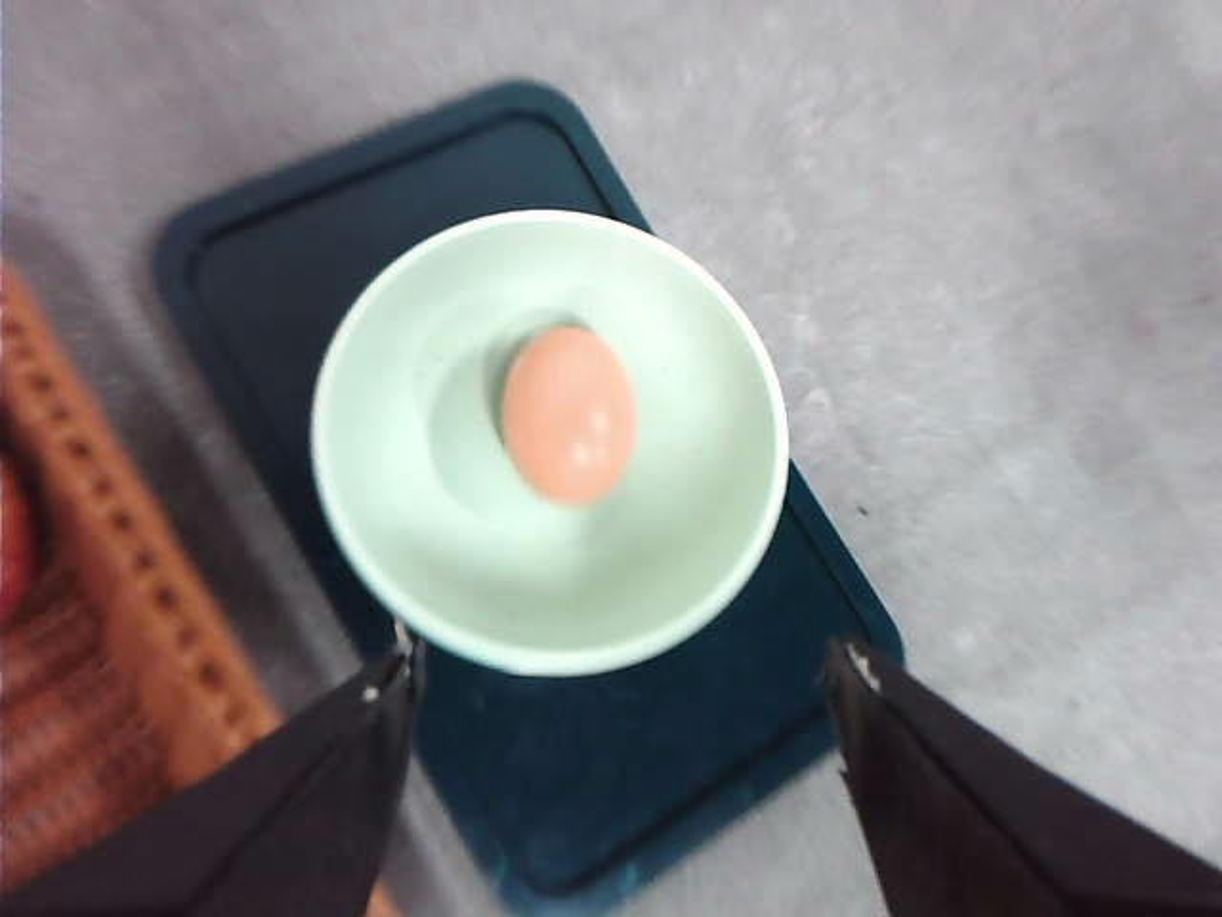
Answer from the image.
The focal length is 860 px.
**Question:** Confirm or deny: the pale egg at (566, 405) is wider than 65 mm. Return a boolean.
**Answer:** False

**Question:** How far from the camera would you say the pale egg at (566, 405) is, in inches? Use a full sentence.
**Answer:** Seen from the camera, the pale egg at (566, 405) lies at a depth of 11.4 in.

